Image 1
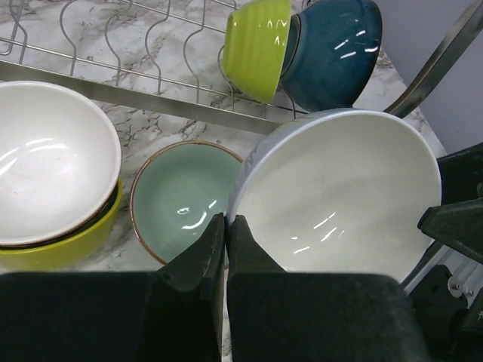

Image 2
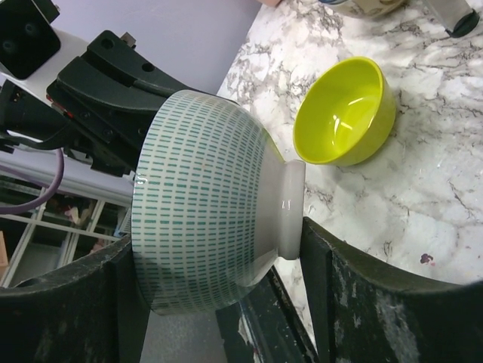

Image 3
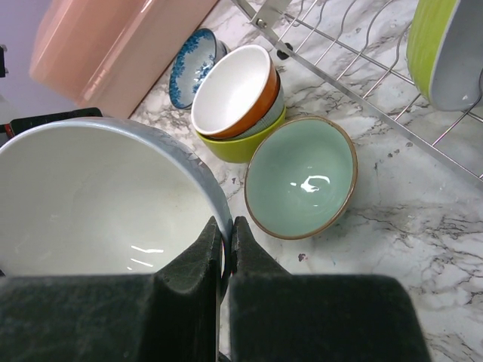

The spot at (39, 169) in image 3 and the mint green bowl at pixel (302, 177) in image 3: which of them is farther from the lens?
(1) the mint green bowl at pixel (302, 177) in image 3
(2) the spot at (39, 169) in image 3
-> (1)
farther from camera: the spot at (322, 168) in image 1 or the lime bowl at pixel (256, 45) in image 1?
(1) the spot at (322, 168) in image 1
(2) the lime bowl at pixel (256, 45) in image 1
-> (2)
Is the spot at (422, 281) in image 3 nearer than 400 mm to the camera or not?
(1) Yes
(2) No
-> (1)
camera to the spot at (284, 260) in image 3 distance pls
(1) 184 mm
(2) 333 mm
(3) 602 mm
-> (2)
